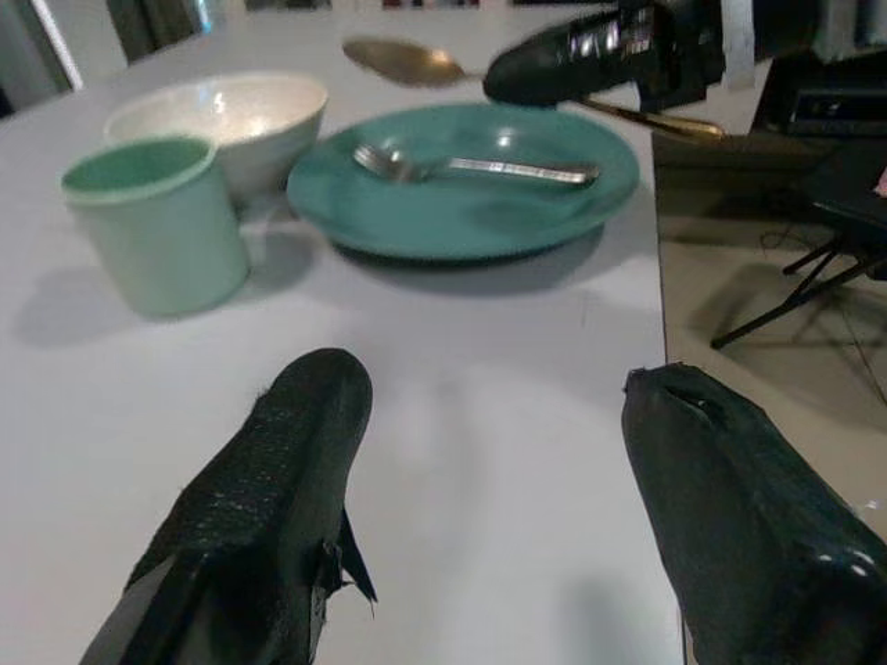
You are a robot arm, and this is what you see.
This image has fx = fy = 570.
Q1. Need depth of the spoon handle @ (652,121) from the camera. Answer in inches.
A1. 10.6 inches.

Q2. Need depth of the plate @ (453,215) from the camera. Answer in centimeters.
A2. 37.4 centimeters.

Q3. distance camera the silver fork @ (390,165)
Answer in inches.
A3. 16.3 inches.

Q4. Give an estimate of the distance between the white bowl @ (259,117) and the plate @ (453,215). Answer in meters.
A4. 0.205 meters.

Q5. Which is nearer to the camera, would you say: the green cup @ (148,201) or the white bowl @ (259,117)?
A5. The green cup.

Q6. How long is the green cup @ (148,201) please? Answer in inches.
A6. 4.1 inches.

